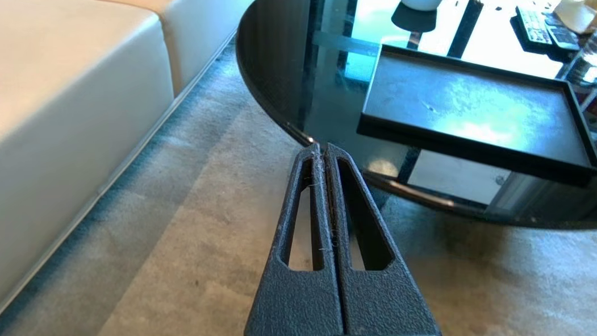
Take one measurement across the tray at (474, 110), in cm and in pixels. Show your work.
Real size ≈ 35.5 cm
Opposite edges: (369, 85), (590, 139)
Apparent size = √((590 - 369)² + (139 - 85)²) = 228 px
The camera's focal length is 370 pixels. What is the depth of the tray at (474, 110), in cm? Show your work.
Distance = focal length × real size / apparent size = 370 × 35.5 / 228 = 57.6 cm
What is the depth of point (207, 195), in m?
1.033
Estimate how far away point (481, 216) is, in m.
0.479
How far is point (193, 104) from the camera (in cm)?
130.0
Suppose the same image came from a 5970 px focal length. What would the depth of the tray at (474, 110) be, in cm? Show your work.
Distance = focal length × real size / apparent size = 5970 × 35.5 / 228 = 929.5 cm
